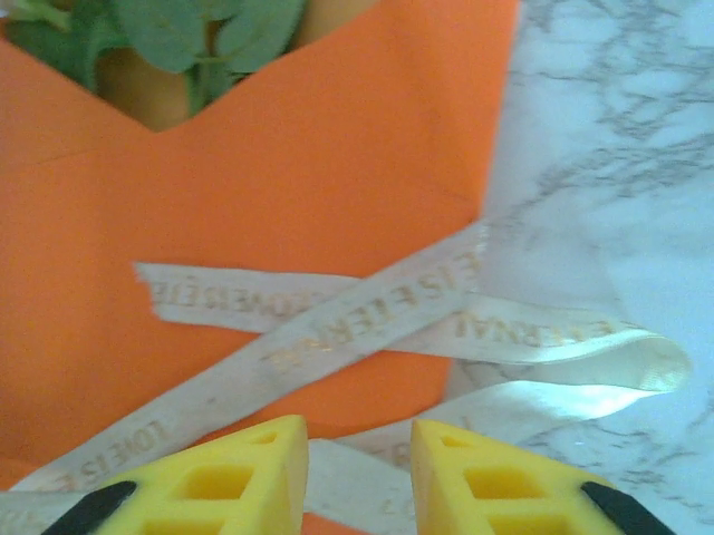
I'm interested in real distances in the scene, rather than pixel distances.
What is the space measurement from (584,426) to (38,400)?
240 mm

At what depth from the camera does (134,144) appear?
20.6cm

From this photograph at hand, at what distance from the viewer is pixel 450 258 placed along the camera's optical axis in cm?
16.6

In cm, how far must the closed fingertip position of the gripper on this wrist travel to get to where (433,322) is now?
7.8

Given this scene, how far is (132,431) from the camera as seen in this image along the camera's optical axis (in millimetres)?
185

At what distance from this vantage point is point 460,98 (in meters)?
0.17

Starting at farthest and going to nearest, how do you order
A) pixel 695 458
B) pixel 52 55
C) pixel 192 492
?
pixel 52 55, pixel 695 458, pixel 192 492

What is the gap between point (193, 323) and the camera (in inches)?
7.31

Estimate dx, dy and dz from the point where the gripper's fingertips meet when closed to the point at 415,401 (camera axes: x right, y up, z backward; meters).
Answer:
(0.022, -0.014, -0.074)

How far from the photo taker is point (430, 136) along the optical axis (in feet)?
0.55

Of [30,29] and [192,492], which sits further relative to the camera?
[30,29]

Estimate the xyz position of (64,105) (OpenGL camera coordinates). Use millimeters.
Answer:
(-143, 81, -213)

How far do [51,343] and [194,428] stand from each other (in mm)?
89

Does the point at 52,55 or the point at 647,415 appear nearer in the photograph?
the point at 647,415

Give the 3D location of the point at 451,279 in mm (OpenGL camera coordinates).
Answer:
(35, -3, -165)

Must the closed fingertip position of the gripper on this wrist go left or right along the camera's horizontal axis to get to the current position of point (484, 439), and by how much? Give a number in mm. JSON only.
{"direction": "right", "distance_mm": 23}

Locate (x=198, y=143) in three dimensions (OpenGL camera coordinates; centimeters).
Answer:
(-7.1, 5.7, -19.5)

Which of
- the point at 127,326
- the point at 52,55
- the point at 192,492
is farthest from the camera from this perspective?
the point at 52,55

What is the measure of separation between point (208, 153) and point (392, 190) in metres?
0.09

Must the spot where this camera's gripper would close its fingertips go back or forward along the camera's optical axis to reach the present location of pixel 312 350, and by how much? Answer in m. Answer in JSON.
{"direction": "forward", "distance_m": 0.073}

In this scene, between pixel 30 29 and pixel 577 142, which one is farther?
pixel 30 29

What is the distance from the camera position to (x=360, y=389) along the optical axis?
0.17 m

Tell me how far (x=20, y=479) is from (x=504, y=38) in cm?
28.4

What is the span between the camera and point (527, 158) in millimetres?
187

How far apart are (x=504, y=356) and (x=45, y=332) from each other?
0.21 meters

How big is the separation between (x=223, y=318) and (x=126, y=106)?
123mm

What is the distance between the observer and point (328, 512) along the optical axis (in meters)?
0.16
